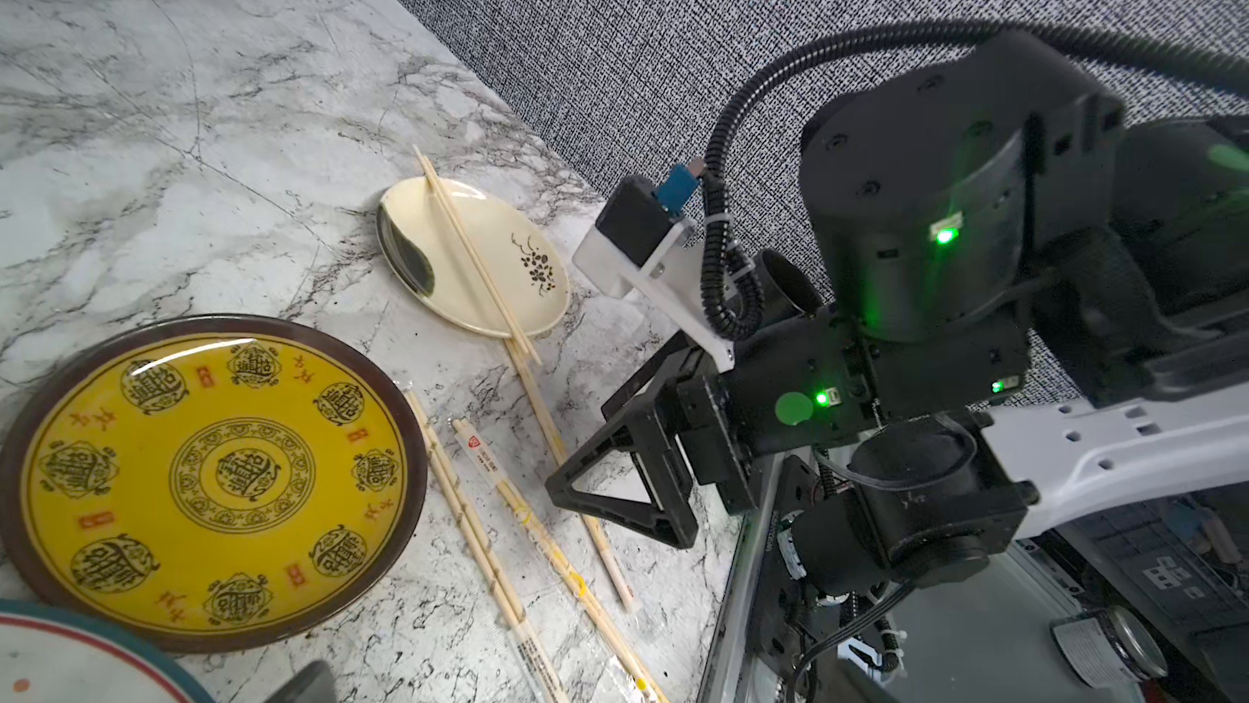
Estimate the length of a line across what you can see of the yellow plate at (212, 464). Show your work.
Real size ≈ 13.9 cm
Edge pixels: (210, 316), (210, 650)
Size in the image = 650 − 316 = 334 px
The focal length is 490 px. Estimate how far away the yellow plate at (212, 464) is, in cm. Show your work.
Distance from the camera = focal length × real size ÷ size in the image = 490 × 13.9 ÷ 334 = 20.4 cm
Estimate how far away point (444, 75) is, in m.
0.498
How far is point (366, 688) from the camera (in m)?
0.199
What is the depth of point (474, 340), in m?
0.331
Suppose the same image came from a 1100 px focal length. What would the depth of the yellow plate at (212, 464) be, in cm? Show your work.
Distance from the camera = focal length × real size ÷ size in the image = 1100 × 13.9 ÷ 334 = 45.8 cm
